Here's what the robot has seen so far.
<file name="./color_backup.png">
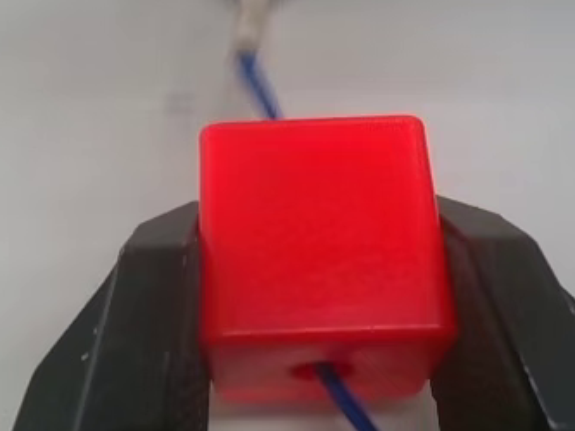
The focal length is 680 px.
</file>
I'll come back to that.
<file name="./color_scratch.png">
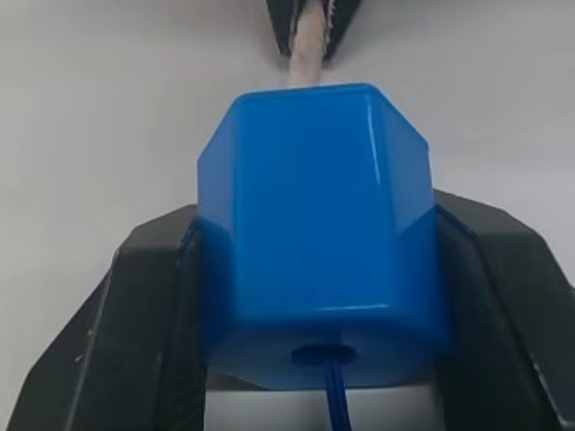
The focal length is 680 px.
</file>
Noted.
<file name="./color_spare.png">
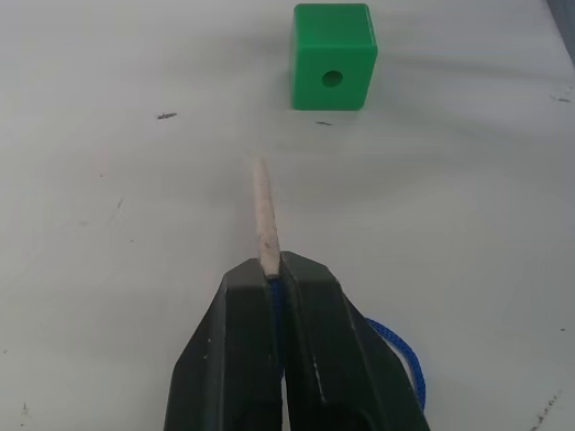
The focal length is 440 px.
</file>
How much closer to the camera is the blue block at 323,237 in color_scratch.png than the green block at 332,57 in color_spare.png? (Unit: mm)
80 mm
